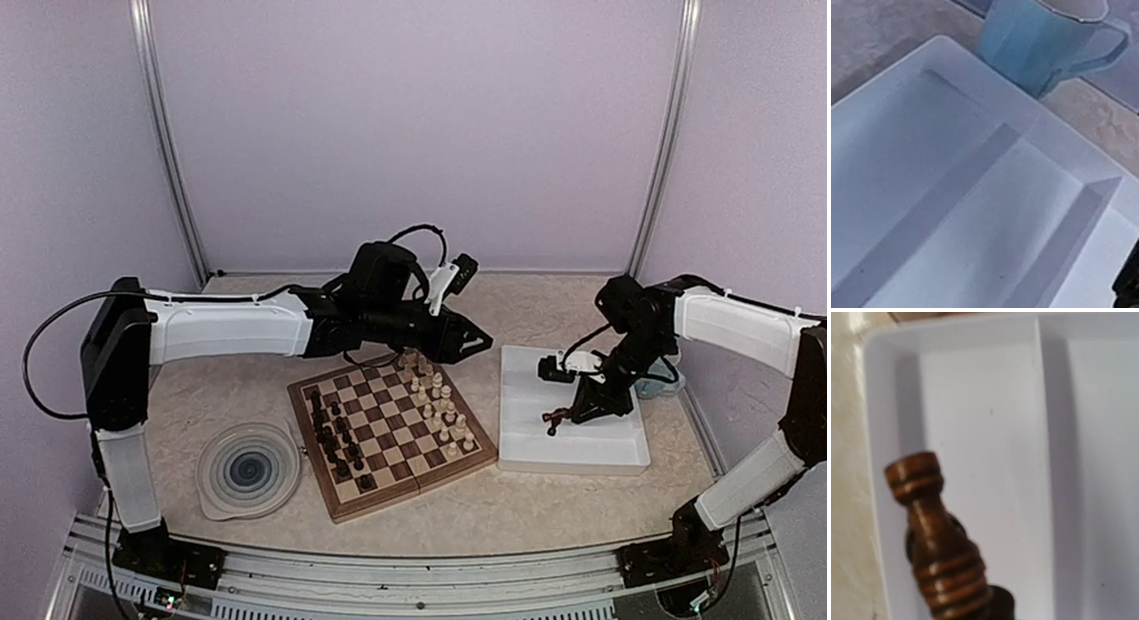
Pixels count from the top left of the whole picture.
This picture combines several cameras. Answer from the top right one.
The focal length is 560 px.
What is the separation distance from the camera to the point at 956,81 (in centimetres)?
45.0

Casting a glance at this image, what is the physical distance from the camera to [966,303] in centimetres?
33.2

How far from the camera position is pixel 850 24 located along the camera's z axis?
18.24 inches

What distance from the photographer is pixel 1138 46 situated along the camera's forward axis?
22.99 inches

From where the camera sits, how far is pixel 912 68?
422 millimetres

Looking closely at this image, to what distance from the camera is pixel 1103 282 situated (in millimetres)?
385

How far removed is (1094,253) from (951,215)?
0.111m

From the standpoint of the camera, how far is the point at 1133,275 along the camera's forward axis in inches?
9.99

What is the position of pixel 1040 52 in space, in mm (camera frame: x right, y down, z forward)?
(42, -76, 409)

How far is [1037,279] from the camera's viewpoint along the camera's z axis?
36.4cm

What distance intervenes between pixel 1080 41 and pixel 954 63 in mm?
103

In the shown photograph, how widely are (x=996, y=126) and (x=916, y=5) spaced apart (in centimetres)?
15.9

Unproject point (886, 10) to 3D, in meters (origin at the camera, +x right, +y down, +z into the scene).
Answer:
(-0.089, -0.133, 0.495)

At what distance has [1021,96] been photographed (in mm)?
429

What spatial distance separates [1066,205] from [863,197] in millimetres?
155

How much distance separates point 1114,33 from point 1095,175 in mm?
114

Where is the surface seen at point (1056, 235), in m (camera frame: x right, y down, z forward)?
(0.052, 0.058, 0.394)

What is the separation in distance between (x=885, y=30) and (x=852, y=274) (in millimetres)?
239
